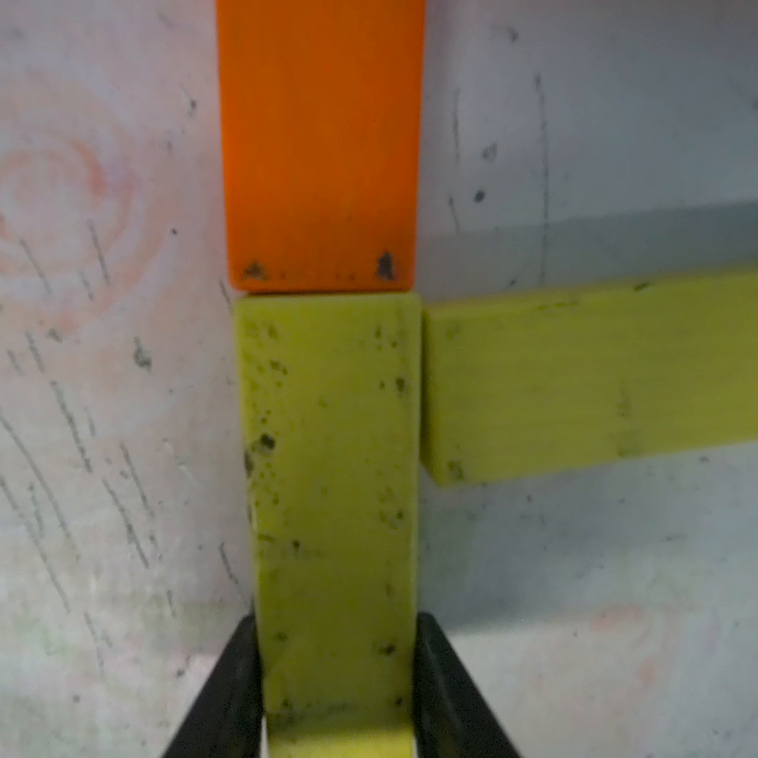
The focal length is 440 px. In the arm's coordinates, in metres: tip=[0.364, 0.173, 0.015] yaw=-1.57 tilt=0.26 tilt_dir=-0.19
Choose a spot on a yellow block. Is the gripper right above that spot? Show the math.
Yellow block: at (349, 658)
Spot straight below the gripper: (329, 633)
Error right in the picture ~ 0.002 m
Error up in the picture ~ 0.008 m (measured in the arm's xy plane; from this camera angle, the point appears below the landing spot)
Picture right, in the arm's axes = (cos(yaw), sin(yaw)) = (cos(-1.57), sin(-1.57)) = (0.001, -1.000)
Picture up, in the arm's axes = (-sin(yaw), cos(yaw)) = (1.000, 0.001)
Move = error right * picture right + error up * picture up = 0.002 * (0.001, -1.000) + 0.008 * (1.000, 0.001) = (0.008, -0.002) m
Goal = tip + move = (0.364, 0.173) + (0.008, -0.002) = (0.372, 0.171) m
Distance to move = sqrt(0.008**2 + (-0.002)**2) = 0.008 m
Lined up (within 0.02 m)? 0.008 < 0.02, so yes
